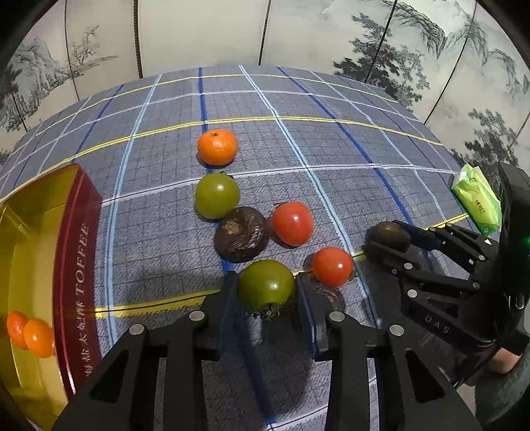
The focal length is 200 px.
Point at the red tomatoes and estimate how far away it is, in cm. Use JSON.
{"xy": [293, 223], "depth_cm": 14.4}
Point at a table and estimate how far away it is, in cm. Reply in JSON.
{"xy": [331, 139], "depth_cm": 25.6}
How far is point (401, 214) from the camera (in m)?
0.202
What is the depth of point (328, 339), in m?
0.067
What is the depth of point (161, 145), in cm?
20.7
